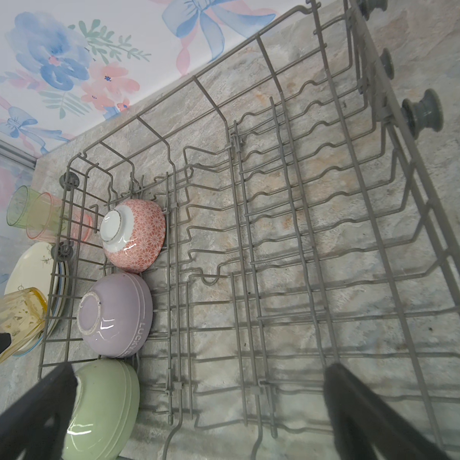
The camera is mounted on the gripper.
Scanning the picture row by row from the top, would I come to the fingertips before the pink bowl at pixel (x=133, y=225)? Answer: No.
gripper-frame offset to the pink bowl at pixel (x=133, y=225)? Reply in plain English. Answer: Go 0.09 m to the left, 0.08 m down and 0.27 m forward.
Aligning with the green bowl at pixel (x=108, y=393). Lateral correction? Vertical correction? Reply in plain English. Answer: 0.10 m to the left and 0.21 m down.
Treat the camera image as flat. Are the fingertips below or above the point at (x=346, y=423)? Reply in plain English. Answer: The fingertips appear above the point at (x=346, y=423) in the camera image.
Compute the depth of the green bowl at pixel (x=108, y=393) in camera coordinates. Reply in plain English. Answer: Its depth is about 0.30 m.
